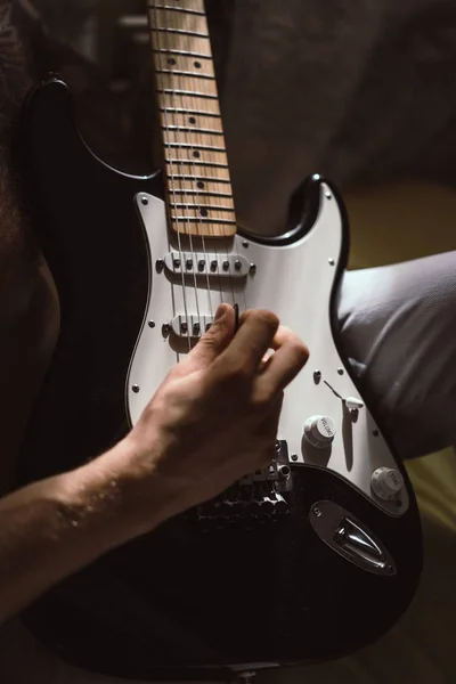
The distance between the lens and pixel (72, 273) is 78.4 cm.
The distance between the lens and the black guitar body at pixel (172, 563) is 72.1 cm.
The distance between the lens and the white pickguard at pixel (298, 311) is 85.1 cm.
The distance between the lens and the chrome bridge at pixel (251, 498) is 74.8 cm.
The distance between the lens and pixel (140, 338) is 78.0 cm.
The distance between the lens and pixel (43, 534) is 64.1 cm.
